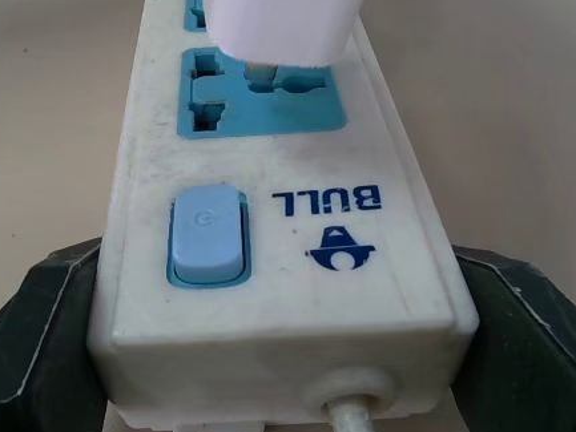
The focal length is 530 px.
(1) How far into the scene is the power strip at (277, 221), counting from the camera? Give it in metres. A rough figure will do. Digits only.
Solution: 0.08
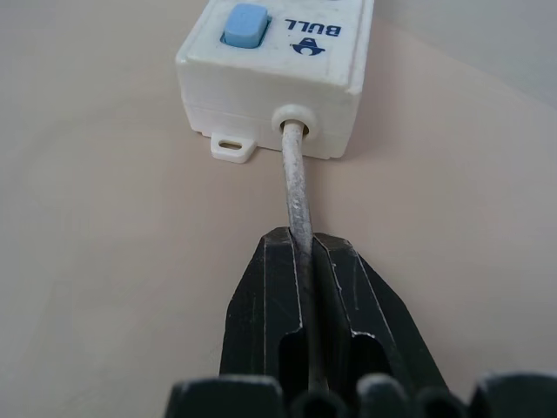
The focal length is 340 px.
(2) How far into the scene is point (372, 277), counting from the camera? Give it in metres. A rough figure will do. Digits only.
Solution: 0.07
